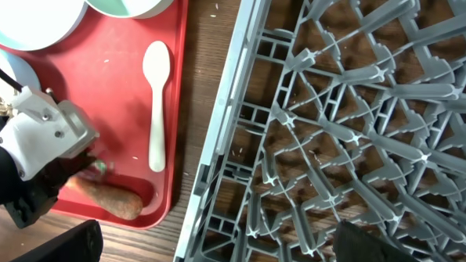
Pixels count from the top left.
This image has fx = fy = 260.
Weighing the red tray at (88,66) against the pale round plate at (27,24), the one closer to the hand is the red tray.
